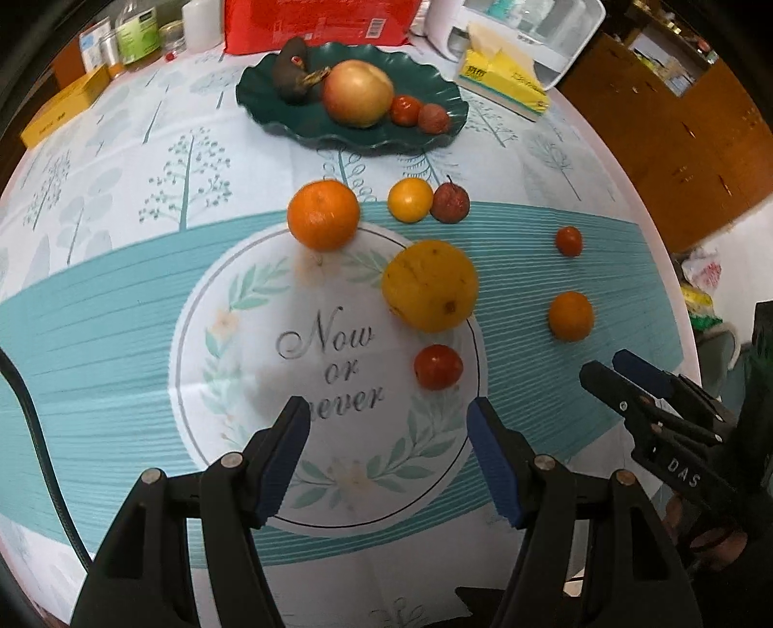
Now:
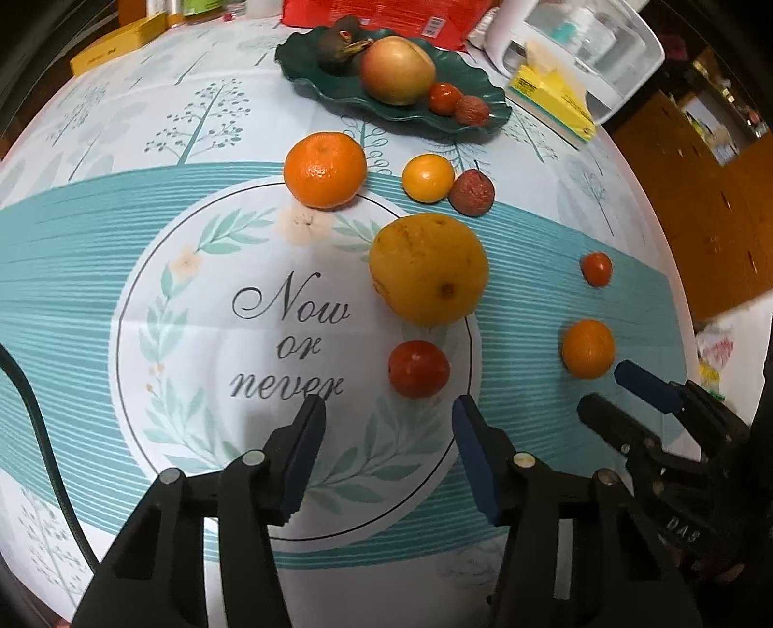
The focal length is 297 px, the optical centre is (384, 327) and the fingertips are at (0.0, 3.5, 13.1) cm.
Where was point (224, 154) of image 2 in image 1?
[221, 212]
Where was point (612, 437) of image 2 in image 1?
[610, 398]
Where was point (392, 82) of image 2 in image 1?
[357, 110]
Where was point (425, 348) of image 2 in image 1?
[441, 350]
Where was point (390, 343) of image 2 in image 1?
[412, 352]
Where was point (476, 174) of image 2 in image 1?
[450, 187]
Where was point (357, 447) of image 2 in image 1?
[404, 437]
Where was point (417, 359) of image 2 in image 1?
[436, 360]
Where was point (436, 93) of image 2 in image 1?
[398, 108]
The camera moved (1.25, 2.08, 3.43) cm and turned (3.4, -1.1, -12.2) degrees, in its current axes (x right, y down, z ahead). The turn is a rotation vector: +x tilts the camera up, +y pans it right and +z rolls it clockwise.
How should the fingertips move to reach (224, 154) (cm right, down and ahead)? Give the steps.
Same point in image 1: (221, 212)
Lens distortion: too large to triangulate
Depth ~ 15.4 cm
Right of the camera ~ -10.8 cm
Down from the camera ~ -11.6 cm
From the fingertips = (right, down, depth) - fingertips = (-10.8, -11.6, 15.4) - (0.0, 3.5, 13.1) = (-10.8, -15.1, 2.3) cm
Would closing now pinch that exact spot? no
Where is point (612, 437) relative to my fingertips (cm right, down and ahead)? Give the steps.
Same point in image 1: (610, 398)
Lens distortion: too large to triangulate
Depth ~ 11.1 cm
Right of the camera ~ 11.7 cm
Down from the camera ~ 5.7 cm
From the fingertips = (right, down, depth) - fingertips = (11.7, 5.7, 11.1) - (0.0, 3.5, 13.1) = (11.7, 2.2, -2.0) cm
Would closing now pinch that exact spot? no
